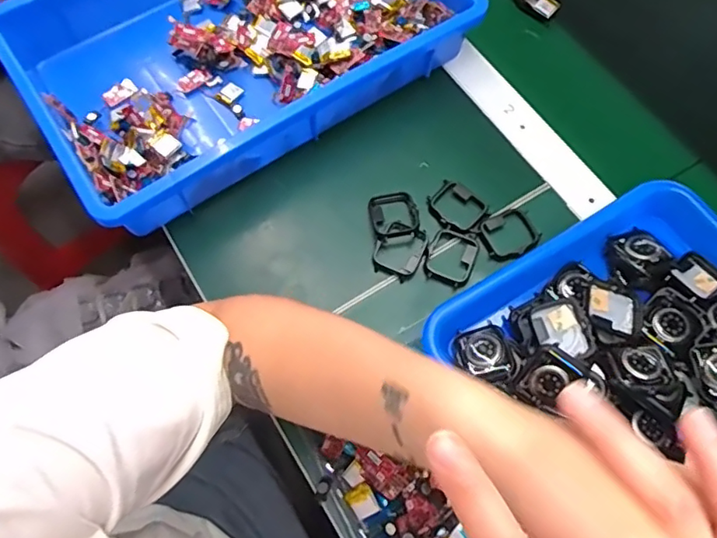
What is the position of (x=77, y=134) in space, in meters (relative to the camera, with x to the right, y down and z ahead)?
(-0.245, -0.118, 0.485)

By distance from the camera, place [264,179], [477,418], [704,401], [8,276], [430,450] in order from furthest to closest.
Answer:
[8,276]
[264,179]
[704,401]
[477,418]
[430,450]

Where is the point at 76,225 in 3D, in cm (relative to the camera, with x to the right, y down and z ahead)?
(-67.5, -10.5, 133.4)

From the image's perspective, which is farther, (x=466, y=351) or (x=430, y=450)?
(x=466, y=351)

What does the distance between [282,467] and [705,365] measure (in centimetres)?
41.6

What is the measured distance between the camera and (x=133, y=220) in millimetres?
417

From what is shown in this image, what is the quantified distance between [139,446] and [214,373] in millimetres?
59

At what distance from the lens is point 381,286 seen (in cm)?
44.2

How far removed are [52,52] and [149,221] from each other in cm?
23.3

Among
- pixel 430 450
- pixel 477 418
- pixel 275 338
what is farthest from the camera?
pixel 275 338

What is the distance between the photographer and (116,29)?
1.812ft

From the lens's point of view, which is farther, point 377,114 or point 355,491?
point 377,114

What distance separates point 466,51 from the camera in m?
0.532

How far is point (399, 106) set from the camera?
0.506 meters

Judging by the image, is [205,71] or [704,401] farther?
[205,71]

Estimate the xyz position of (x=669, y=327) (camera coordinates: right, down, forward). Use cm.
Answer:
(21.7, 4.1, 38.9)

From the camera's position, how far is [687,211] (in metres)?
0.431

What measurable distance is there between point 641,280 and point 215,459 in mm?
440

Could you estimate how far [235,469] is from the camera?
1.930 ft

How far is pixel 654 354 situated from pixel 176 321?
312 millimetres

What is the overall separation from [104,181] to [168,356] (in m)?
0.204

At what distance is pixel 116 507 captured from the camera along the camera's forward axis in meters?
0.249

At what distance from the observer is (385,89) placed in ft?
1.608
